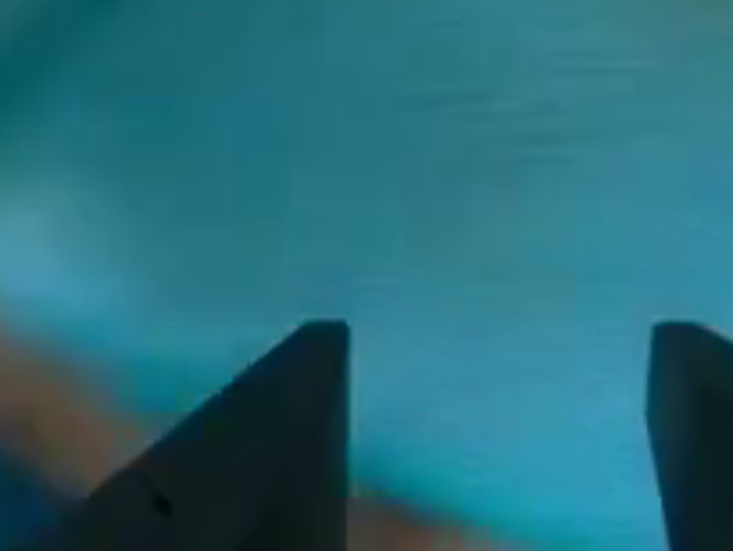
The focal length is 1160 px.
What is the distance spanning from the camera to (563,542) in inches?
6.13

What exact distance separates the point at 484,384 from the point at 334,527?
0.064m

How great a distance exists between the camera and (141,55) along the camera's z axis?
0.525ft

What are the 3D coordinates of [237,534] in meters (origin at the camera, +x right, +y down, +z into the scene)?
(-0.007, 0.014, 0.067)

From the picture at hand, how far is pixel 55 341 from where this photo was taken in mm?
175

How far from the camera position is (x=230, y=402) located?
88 millimetres

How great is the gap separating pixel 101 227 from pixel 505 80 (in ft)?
0.206

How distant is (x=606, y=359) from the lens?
0.148 m

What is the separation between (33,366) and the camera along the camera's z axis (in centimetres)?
17.7

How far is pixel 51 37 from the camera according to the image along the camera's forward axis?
164mm

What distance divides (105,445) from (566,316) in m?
0.072

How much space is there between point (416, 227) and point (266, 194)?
0.022 metres

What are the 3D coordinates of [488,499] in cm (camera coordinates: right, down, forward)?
(1.6, 3.0, 15.8)

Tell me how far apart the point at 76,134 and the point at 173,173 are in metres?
0.016

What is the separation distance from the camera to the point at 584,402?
0.494 ft

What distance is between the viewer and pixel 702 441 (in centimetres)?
9.2

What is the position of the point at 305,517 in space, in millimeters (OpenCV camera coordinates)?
(-4, 16, 81)

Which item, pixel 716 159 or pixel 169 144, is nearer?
pixel 716 159

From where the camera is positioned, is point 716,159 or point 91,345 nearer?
point 716,159

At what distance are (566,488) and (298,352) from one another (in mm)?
68

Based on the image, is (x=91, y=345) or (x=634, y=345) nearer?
(x=634, y=345)
